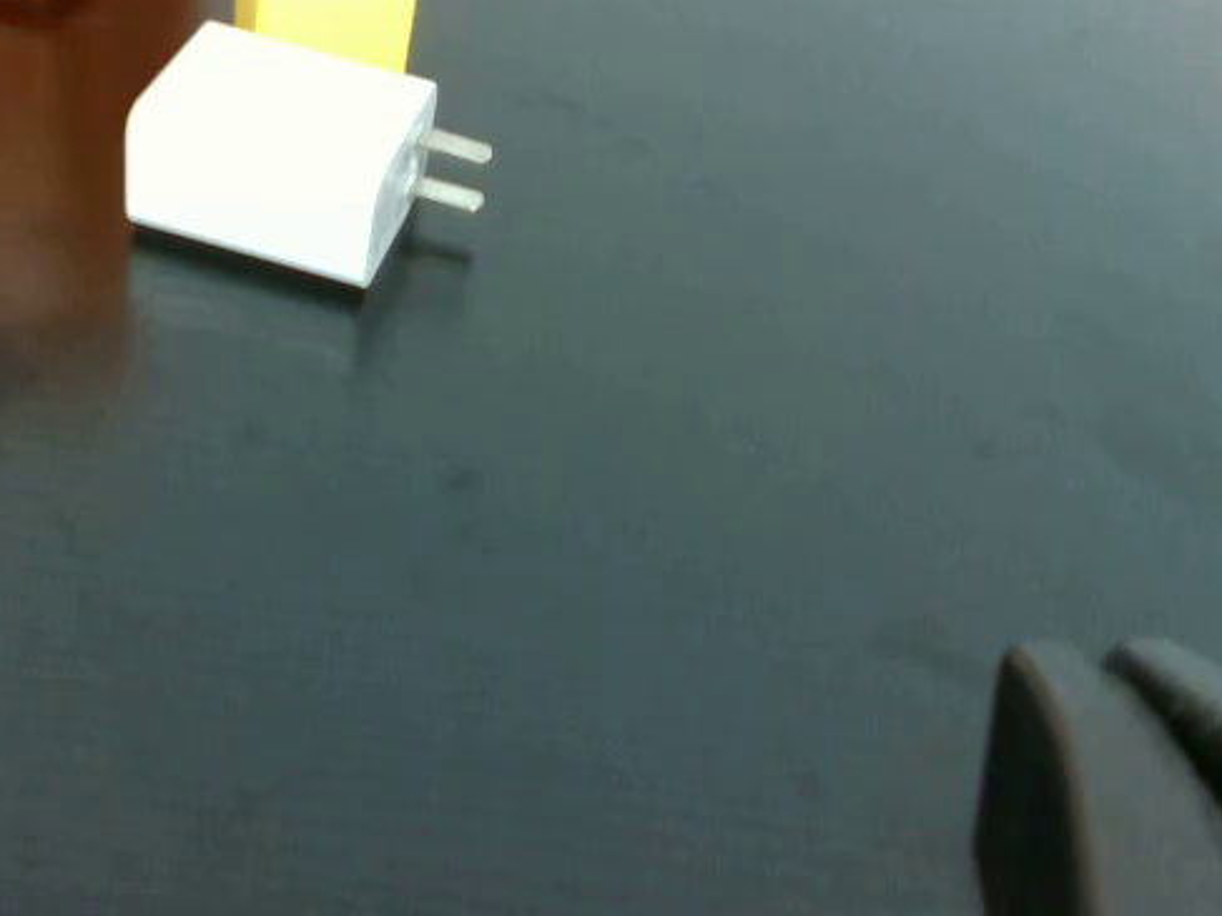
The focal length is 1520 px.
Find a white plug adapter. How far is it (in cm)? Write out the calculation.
Position in the image: (282, 151)
Endpoints: (131, 112), (478, 206)
Size in the image = √((478 - 131)² + (206 - 112)²) = 360 px
Actual size ≈ 7.8 cm
Depth = focal length · actual size / size in the image = 1520 · 7.8 / 360 = 32.9 cm
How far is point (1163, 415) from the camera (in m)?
0.343
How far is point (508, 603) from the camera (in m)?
0.267
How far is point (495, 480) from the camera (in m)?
0.289
